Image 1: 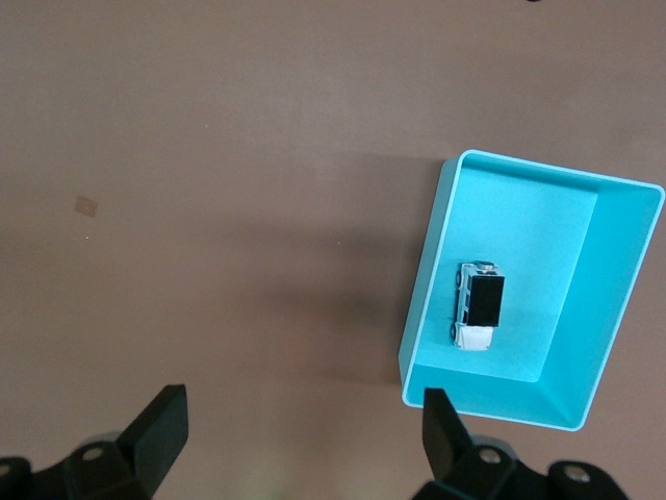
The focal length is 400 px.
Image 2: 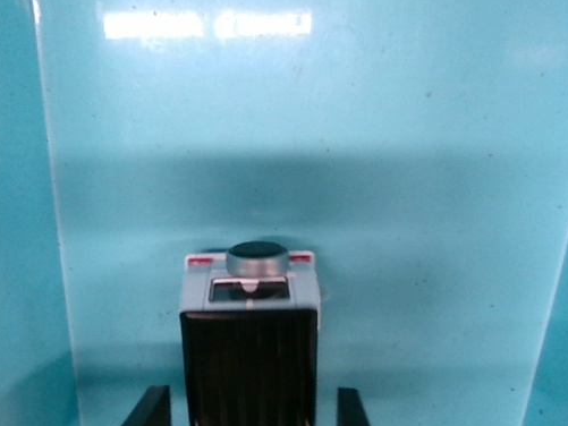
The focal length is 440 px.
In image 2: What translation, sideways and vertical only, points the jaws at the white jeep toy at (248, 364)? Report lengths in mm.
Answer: left: 1, up: 24
